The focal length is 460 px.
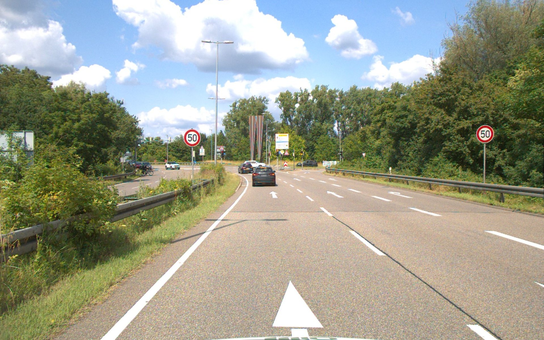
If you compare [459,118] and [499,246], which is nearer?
[499,246]

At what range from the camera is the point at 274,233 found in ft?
34.7

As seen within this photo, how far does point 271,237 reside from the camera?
10048 millimetres

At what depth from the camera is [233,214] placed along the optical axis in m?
14.9

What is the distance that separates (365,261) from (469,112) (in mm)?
27518

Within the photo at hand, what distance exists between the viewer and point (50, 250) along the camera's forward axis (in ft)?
19.2

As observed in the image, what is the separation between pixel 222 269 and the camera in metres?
6.87

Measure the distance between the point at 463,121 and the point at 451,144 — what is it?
169 centimetres

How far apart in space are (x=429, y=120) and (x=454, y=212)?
19.6 m

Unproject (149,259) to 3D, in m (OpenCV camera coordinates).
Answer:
(-2.03, 1.40, 7.27)

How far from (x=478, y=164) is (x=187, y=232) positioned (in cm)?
2818

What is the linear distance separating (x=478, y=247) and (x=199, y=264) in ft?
17.7

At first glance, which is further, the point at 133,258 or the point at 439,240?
the point at 439,240

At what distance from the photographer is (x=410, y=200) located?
20.0 m

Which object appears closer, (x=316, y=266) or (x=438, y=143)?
(x=316, y=266)

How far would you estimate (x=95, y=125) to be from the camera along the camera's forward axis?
45.2 m

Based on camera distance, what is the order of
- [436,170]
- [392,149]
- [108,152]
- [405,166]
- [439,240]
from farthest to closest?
[108,152] > [392,149] > [405,166] > [436,170] > [439,240]

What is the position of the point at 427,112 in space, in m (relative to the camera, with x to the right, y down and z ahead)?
(11.30, -3.86, 34.10)

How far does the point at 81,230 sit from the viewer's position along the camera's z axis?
21.5ft

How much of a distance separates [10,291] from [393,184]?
96.1 feet

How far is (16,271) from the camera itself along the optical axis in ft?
16.7

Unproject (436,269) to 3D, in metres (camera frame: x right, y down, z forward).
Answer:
(2.42, 1.47, 6.93)

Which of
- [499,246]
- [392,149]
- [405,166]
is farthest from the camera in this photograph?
[392,149]
